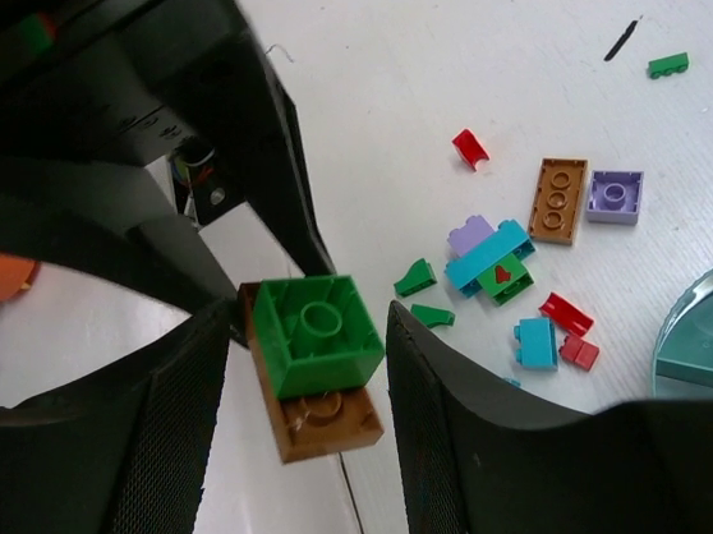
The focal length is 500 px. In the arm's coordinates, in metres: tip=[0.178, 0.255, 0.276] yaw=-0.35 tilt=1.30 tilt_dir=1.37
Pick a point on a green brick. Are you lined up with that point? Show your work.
Green brick: at (320, 343)
Where the gripper would land if lowered vertically: (321, 318)
Gap right in the picture: about 0.001 m
Gap up in the picture: about -0.008 m
Picture right, in the arm's axes = (cos(yaw), sin(yaw)) = (cos(-0.35), sin(-0.35)) = (0.939, -0.343)
Picture up, in the arm's axes = (-sin(yaw), cos(yaw)) = (0.343, 0.939)
Move = gap right * picture right + gap up * picture up = 0.001 * (0.939, -0.343) + (-0.008) * (0.343, 0.939) = (-0.002, -0.008) m
Target = tip + move = (0.178, 0.255) + (-0.002, -0.008) = (0.176, 0.247) m
Distance to move = sqrt((-0.002)^2 + (-0.008)^2) = 0.008 m
Lined up (within 0.02 m)? 0.008 < 0.02, so yes
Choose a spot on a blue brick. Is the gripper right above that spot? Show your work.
Blue brick: at (536, 331)
Where the gripper would land if lowered vertically: (321, 318)
Gap right in the picture: about 0.040 m
Gap up in the picture: about 0.037 m (measured parallel to the ground, though from here the point appears below the landing spot)
Picture right, in the arm's axes = (cos(yaw), sin(yaw)) = (cos(-0.35), sin(-0.35)) = (0.939, -0.343)
Picture up, in the arm's axes = (-sin(yaw), cos(yaw)) = (0.343, 0.939)
Move = gap right * picture right + gap up * picture up = 0.040 * (0.939, -0.343) + 0.037 * (0.343, 0.939) = (0.050, 0.021) m
Target = tip + move = (0.178, 0.255) + (0.050, 0.021) = (0.228, 0.276) m
Distance to move = sqrt(0.050^2 + 0.021^2) = 0.054 m
Lined up (within 0.02 m)? 0.054 >= 0.02, so no
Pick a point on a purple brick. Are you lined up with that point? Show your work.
Purple brick: at (615, 196)
Where the gripper would land if lowered vertically: (321, 318)
Gap right in the picture: about 0.104 m
Gap up in the picture: about 0.132 m
Picture right, in the arm's axes = (cos(yaw), sin(yaw)) = (cos(-0.35), sin(-0.35)) = (0.939, -0.343)
Picture up, in the arm's axes = (-sin(yaw), cos(yaw)) = (0.343, 0.939)
Move = gap right * picture right + gap up * picture up = 0.104 * (0.939, -0.343) + 0.132 * (0.343, 0.939) = (0.143, 0.088) m
Target = tip + move = (0.178, 0.255) + (0.143, 0.088) = (0.321, 0.343) m
Distance to move = sqrt(0.143^2 + 0.088^2) = 0.168 m
Lined up (within 0.02 m)? 0.168 >= 0.02, so no
